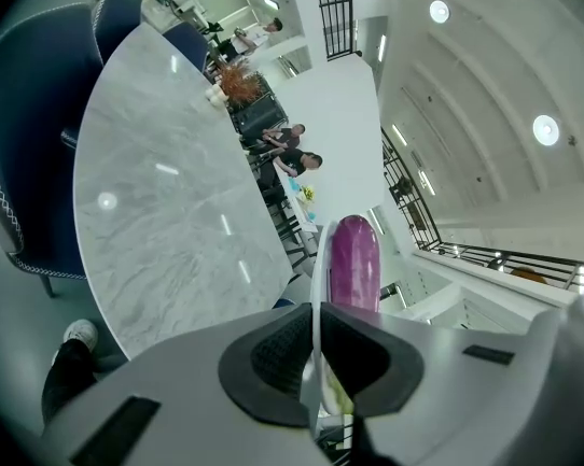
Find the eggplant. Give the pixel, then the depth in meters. column 353, row 264, 0.14 m
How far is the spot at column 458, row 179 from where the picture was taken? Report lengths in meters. 4.03
